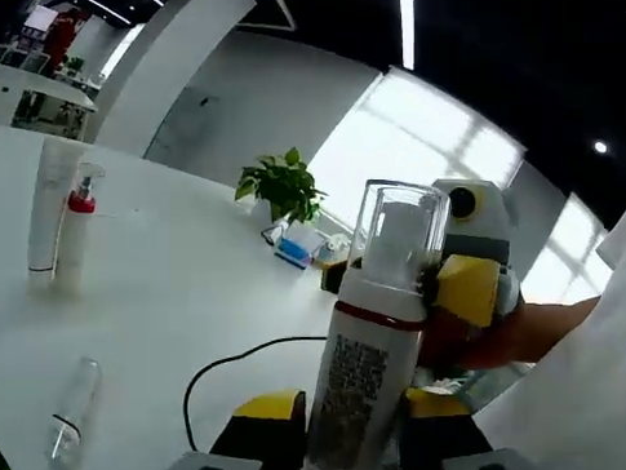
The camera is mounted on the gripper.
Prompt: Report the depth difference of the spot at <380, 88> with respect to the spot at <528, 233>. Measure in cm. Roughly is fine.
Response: Approx. 44 centimeters

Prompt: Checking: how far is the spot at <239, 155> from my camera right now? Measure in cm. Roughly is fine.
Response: Approx. 279 centimeters

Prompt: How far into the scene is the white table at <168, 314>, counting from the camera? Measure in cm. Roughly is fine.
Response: Approx. 36 centimeters

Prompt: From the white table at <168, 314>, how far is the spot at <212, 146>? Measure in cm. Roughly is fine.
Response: Approx. 290 centimeters

